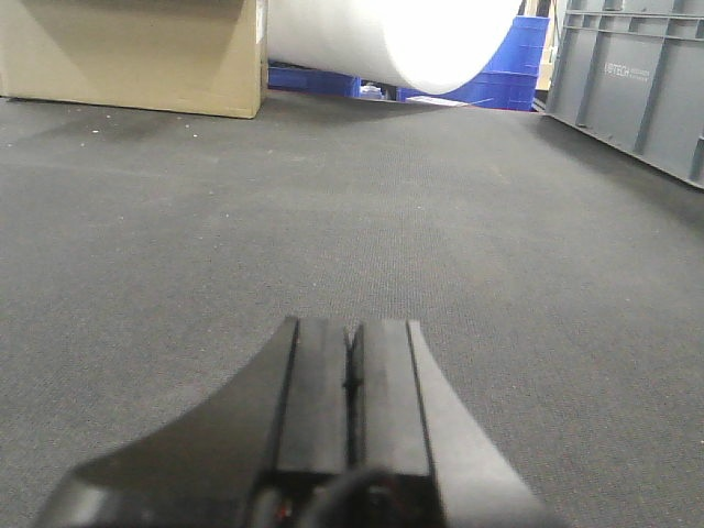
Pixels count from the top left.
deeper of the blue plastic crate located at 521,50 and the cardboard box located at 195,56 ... The blue plastic crate.
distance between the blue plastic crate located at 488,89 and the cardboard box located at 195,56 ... 85.9 centimetres.
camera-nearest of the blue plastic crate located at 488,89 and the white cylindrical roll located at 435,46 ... The white cylindrical roll.
